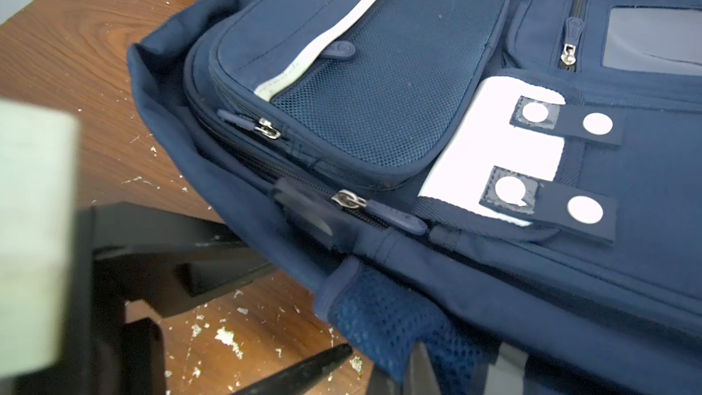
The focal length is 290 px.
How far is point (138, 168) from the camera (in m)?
0.328
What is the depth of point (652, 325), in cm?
11.2
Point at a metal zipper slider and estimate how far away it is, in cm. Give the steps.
Location: (402, 220)
Endpoints: (334, 194), (427, 230)
Apparent size = sqrt((427 - 334)^2 + (230 - 194)^2) = 100 px
Physical size ≈ 4.6 cm
Depth = focal length * physical size / apparent size = 290 * 4.6 / 100 = 13.3 cm
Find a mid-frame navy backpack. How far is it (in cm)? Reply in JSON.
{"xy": [497, 146], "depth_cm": 15.7}
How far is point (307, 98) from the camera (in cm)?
15.1
